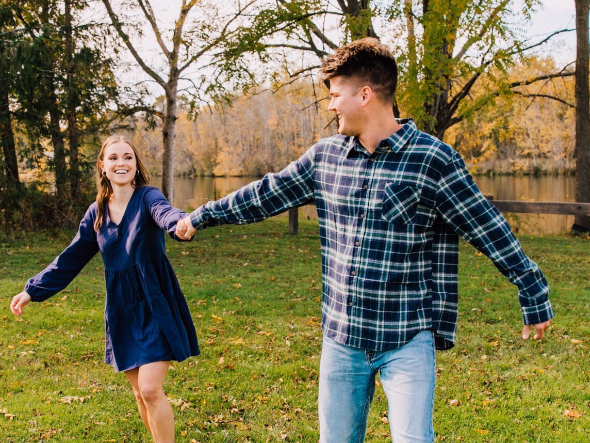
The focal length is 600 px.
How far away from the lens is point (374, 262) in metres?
2.55

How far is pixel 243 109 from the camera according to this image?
74.1 metres

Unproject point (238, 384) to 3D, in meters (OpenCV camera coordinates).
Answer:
(-0.51, 1.45, 5.34)

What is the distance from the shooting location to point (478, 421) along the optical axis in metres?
4.67

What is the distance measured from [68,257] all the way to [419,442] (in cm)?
237

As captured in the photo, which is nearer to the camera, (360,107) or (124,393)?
(360,107)

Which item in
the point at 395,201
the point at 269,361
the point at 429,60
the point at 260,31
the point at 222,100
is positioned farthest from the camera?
the point at 222,100

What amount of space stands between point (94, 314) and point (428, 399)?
5934 millimetres

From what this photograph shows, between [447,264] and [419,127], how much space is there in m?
14.2

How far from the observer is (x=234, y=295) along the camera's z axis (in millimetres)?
8846

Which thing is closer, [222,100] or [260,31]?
[260,31]

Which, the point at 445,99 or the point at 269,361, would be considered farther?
the point at 445,99

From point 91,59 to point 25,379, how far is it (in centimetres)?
1249

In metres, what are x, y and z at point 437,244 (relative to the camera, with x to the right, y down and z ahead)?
(0.60, 0.10, 2.61)

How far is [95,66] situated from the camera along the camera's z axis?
1607 cm

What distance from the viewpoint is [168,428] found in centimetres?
362

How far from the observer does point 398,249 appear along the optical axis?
253 centimetres

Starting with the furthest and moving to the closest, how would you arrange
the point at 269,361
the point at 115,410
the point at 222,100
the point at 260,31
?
the point at 222,100
the point at 260,31
the point at 269,361
the point at 115,410

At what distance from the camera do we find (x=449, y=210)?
2535 mm

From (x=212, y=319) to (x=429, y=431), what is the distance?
535 centimetres

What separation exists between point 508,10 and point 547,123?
55.4 meters

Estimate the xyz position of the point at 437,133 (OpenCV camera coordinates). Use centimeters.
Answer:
(402, -248, 1738)

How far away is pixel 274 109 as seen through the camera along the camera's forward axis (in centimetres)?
7336
